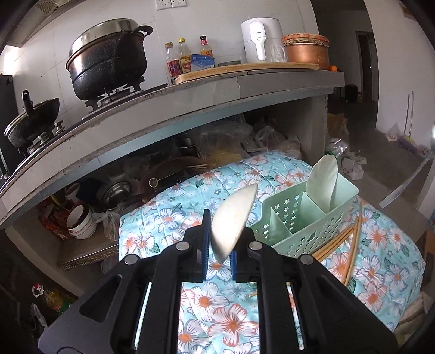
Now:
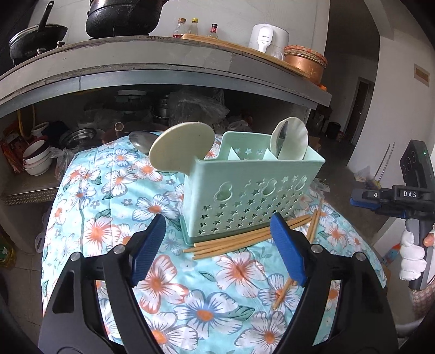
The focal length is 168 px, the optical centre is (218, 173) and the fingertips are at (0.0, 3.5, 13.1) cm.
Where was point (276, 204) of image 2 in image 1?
[319, 239]
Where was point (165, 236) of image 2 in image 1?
[231, 287]
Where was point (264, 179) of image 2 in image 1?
[305, 236]
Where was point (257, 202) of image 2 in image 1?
[302, 247]
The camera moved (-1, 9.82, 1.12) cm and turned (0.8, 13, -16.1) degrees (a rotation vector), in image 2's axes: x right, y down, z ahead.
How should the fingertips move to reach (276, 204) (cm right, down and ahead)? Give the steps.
In image 1: (319, 239)
Lens distortion: too large to triangulate
Depth ≈ 23.2 cm
Right of the camera ≈ 8.4 cm
Down from the camera ≈ 4.5 cm
Offset = (right, down, depth) - fingertips = (8.4, 4.5, 23.2) - (0.0, 3.5, 13.1) = (8.4, 1.0, 10.1) cm
Between the fingers? no
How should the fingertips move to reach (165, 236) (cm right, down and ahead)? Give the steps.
In image 1: (231, 287)
Lens distortion: too large to triangulate
Depth ≈ 21.4 cm
Right of the camera ≈ -7.5 cm
Down from the camera ≈ 8.9 cm
Offset = (right, down, depth) - fingertips = (-7.5, 8.9, 21.4) - (0.0, 3.5, 13.1) = (-7.5, 5.4, 8.3) cm
Between the fingers? no
